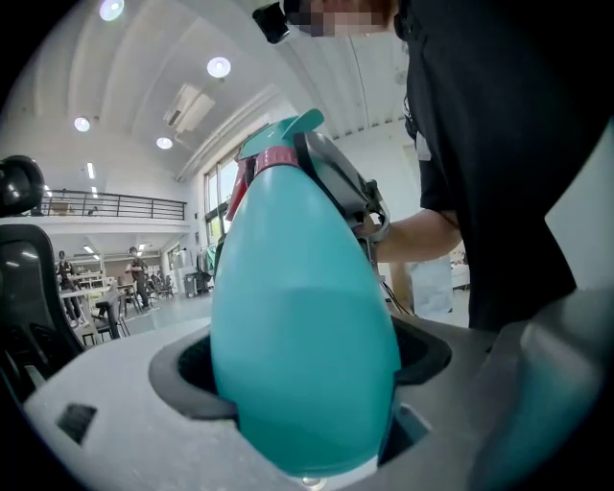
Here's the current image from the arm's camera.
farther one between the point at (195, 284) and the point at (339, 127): The point at (195, 284).
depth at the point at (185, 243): 469cm.
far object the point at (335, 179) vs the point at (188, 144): The point at (188, 144).
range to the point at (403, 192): 192cm.
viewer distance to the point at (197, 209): 430cm.
